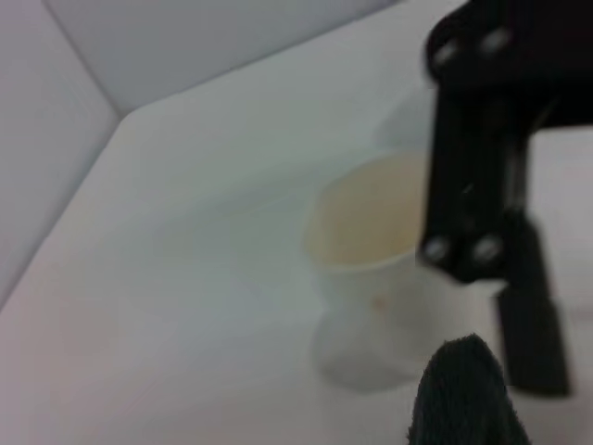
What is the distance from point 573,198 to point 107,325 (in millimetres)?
306

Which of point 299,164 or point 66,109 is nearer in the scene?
point 299,164

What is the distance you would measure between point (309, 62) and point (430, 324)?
0.438 meters

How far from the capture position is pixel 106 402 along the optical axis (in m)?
0.337

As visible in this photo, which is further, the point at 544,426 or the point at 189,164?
the point at 189,164

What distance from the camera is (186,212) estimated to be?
1.557 feet

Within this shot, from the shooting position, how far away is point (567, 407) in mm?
229

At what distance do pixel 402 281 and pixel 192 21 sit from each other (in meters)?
0.531

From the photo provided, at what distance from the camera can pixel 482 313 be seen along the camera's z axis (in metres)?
0.267

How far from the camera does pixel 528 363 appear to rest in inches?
6.08

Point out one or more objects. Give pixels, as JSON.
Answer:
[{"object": "rag", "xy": [460, 393]}]

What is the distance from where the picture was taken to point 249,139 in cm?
53.4

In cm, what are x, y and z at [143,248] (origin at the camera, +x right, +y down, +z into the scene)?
(-11.9, 1.9, 45.7)

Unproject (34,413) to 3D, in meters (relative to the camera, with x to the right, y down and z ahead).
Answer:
(-0.159, 0.117, 0.356)

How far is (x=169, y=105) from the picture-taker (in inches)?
27.35

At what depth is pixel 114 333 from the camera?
1.269 ft

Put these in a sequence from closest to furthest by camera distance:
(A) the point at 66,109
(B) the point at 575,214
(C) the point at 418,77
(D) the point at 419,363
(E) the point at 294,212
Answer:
(D) the point at 419,363 → (B) the point at 575,214 → (E) the point at 294,212 → (C) the point at 418,77 → (A) the point at 66,109

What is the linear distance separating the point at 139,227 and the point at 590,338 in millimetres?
357
